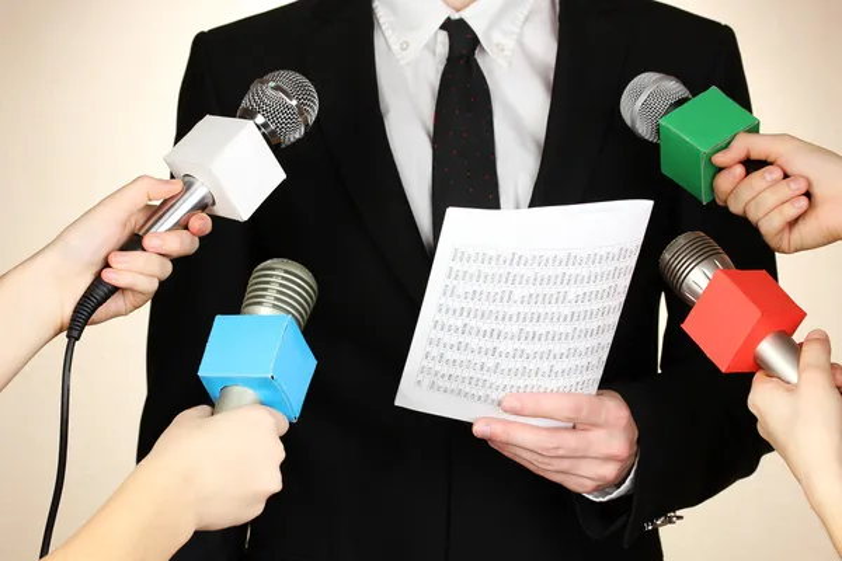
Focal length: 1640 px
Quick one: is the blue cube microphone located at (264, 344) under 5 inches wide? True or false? True.
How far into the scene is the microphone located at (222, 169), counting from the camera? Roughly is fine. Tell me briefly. 45 inches, roughly.
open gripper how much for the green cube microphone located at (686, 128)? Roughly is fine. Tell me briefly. Probably around 3 inches.
